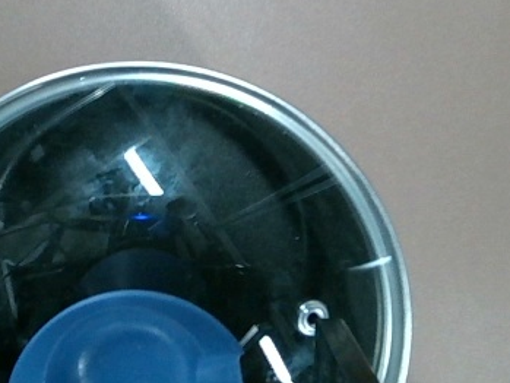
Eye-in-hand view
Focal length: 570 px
Lining my fingers up with the pot at (173, 181) takes a sideways move of 0.2 inches right.
For the fingertips to be even with the pot at (173, 181), the arm must advance 1.7 inches.
